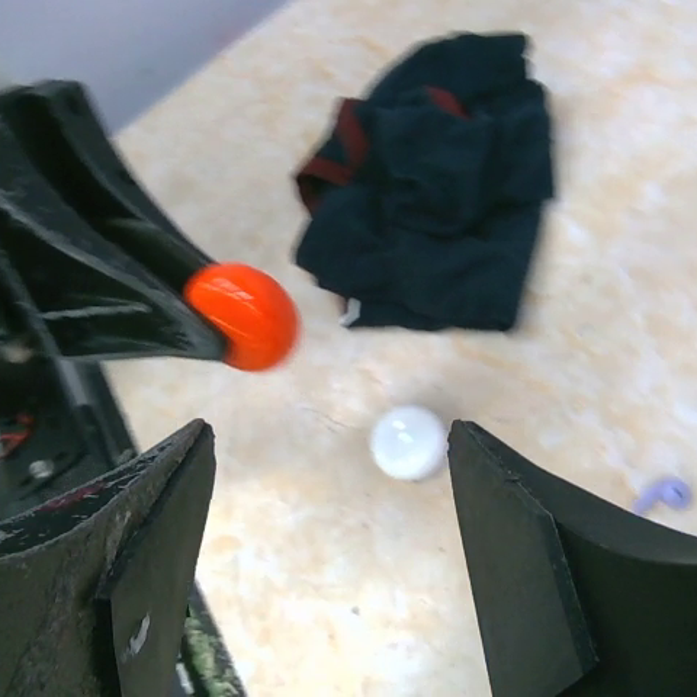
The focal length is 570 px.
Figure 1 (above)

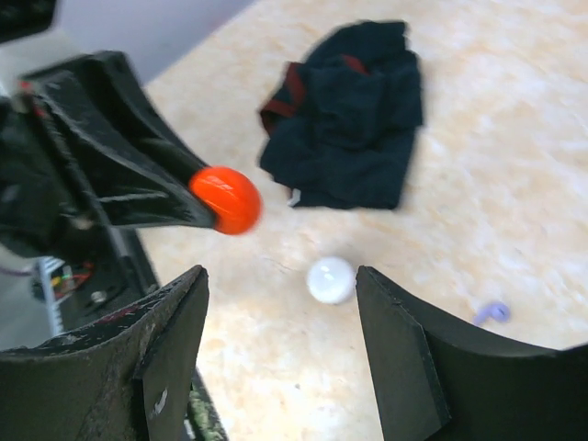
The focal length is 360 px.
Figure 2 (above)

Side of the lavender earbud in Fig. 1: right.
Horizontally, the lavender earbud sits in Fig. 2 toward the right.
